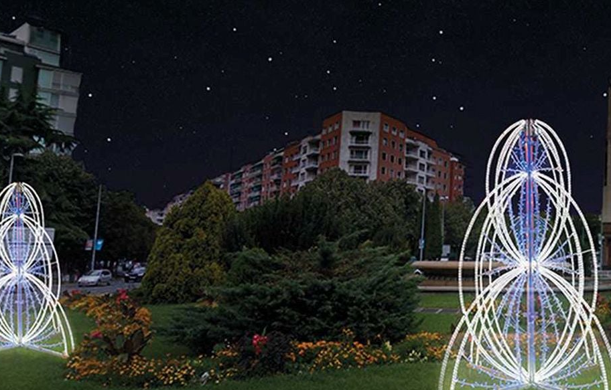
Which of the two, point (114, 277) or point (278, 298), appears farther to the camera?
point (114, 277)

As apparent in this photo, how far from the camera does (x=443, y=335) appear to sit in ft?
47.2

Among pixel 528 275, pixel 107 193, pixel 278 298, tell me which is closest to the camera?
pixel 528 275

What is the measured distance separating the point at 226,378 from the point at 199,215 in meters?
13.9

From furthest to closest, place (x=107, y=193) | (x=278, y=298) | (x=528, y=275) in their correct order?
(x=107, y=193)
(x=278, y=298)
(x=528, y=275)

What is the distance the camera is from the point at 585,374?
36.8 ft

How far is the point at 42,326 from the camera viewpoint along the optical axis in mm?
16412

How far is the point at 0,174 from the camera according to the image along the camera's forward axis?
4393cm

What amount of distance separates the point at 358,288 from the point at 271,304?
1.71 metres

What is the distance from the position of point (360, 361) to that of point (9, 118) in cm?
3877

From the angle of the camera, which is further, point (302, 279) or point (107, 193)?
point (107, 193)

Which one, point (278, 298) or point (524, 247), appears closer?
point (524, 247)

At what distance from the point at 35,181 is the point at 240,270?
33.0 metres

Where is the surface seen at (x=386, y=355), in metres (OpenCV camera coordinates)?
(1.48, 2.89, 12.67)

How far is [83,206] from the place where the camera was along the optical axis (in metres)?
55.6

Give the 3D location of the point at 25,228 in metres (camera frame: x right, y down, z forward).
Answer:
(-6.08, 0.72, 15.95)

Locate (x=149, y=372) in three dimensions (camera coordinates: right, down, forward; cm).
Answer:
(-241, 275, 1128)

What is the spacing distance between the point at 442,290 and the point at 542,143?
17.2 meters

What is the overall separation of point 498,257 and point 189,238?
1525 cm

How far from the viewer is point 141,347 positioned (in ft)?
38.7

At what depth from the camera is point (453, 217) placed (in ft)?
239

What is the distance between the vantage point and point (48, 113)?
154 feet

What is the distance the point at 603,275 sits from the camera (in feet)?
120
